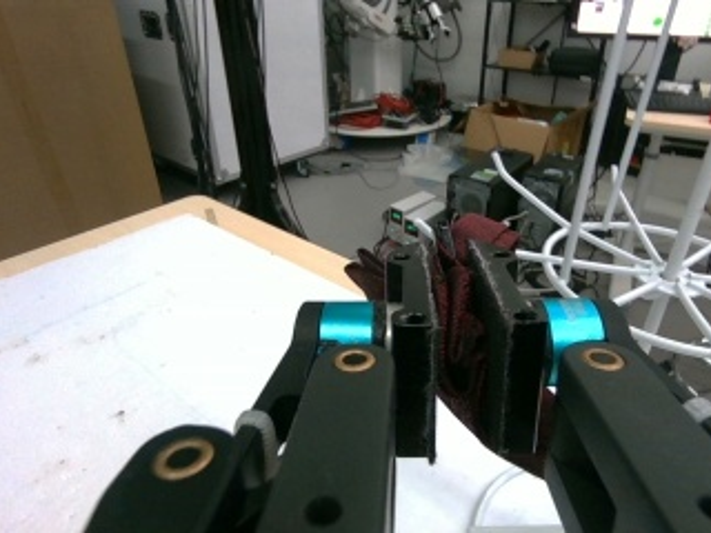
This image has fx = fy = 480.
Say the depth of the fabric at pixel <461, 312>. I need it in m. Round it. Roughly 0.10 m from the viewpoint.
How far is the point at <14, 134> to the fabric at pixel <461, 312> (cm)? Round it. They're about 203 cm apart.
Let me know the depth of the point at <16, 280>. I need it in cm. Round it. Its depth is about 59 cm.
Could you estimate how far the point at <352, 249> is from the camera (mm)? Looks like 1965 mm.
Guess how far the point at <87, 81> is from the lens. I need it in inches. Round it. The point at <87, 81> sits about 71 in away.
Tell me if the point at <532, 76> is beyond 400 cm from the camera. nope
